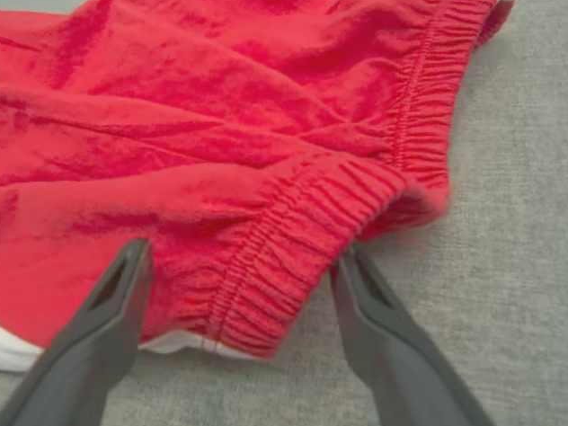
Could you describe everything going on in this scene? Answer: A bright red piece of clothing with gathered, elastic-looking edges lies rumpled on a grey woven surface. A bit of white material shows beneath it at the lower left. Two dark gripper fingers reach in from the bottom, on either side of one gathered edge.
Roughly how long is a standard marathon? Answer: A standard marathon is about 42.2 kilometres, or 26.2 miles, long.
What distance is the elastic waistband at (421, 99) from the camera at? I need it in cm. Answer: It's 16.2 centimetres away.
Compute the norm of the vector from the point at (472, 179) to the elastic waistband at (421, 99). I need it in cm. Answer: Straight line: 3.2 centimetres.
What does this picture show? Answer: It shows a crumpled red garment with gathered edges on a grey fabric surface, with two dark gripper fingers around part of it.
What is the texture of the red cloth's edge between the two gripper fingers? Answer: Gathered and ribbed, with stitching
